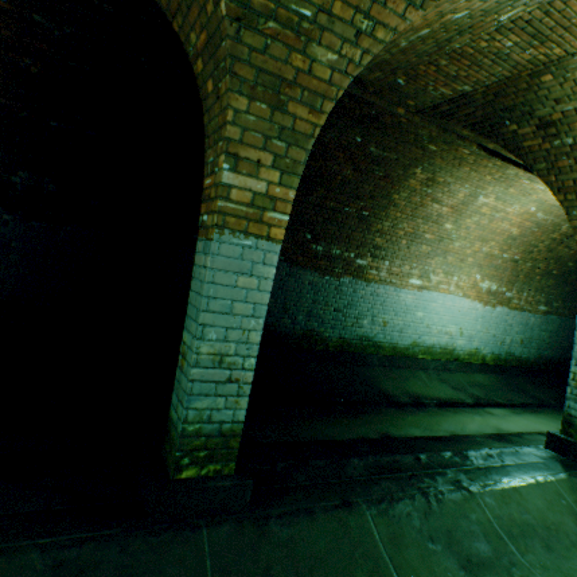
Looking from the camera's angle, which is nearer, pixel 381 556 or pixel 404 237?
pixel 381 556

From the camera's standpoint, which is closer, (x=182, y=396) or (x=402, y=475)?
(x=182, y=396)

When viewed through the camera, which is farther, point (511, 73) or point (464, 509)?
point (511, 73)

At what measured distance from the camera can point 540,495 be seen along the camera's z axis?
412 centimetres

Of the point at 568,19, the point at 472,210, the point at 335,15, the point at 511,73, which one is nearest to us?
the point at 335,15

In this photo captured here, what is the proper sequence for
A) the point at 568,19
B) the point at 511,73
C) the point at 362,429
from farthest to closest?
the point at 362,429 > the point at 511,73 > the point at 568,19

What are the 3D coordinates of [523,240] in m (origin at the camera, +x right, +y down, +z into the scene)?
(6.12, -1.26, 10.48)

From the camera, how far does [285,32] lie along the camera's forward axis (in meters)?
2.63

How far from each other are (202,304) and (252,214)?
68cm

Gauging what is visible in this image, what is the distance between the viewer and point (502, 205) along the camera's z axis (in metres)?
9.26

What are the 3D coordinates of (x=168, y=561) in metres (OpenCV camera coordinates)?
(-0.67, 1.57, 2.63)

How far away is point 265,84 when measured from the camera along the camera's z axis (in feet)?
8.98

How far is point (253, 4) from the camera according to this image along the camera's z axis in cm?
251

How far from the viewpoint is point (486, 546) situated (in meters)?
3.38

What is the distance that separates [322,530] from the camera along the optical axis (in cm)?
308

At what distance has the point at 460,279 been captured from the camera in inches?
410

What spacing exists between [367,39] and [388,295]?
23.9 ft

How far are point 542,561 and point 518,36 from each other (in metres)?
4.77

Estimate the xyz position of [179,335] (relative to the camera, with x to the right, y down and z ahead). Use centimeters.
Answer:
(-186, 82, 788)

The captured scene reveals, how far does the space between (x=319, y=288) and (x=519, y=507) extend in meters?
5.62

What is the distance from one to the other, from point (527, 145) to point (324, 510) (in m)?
5.08

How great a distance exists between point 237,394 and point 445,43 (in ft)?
13.2

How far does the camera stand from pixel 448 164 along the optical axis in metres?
7.93
